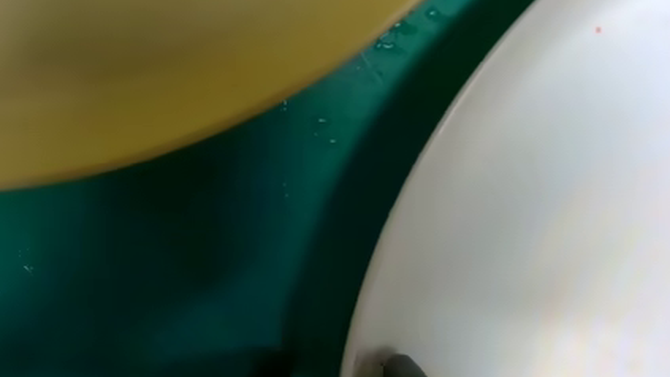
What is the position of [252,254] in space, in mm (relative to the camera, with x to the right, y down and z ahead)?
(-15, 12, 92)

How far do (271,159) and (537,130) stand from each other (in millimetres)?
50

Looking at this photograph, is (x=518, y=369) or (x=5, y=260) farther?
(x=518, y=369)

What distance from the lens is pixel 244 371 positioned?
9.6 cm

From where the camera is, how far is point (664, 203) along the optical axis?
10.4 cm

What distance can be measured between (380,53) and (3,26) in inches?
2.31

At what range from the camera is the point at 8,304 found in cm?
8.6

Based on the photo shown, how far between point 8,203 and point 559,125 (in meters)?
0.097

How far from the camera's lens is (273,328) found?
0.095 m

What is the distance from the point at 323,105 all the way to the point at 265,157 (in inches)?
0.53

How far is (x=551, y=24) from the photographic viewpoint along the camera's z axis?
0.091 metres

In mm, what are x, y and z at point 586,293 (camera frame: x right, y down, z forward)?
(52, 22, 105)

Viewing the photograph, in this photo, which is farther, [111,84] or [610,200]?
[610,200]

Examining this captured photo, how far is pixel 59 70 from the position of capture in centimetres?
7.8

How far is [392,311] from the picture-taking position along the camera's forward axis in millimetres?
95

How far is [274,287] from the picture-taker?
94 mm

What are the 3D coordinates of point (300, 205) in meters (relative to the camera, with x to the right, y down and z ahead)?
(-0.006, 0.003, 0.092)

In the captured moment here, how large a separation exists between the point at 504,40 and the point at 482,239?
36mm

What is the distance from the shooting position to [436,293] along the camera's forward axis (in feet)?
0.318

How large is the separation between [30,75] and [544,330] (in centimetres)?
10.4
